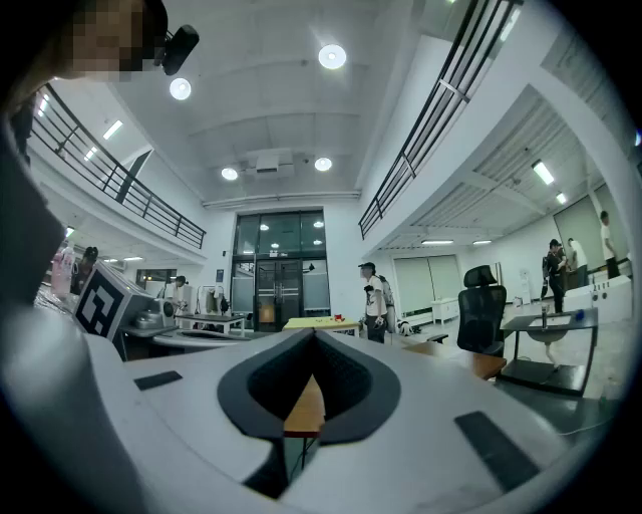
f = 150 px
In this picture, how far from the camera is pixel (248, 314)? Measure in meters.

Depth: 4.526 m.

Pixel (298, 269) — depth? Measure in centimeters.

Somewhere near 496.3 cm.

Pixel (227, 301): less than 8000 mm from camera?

yes

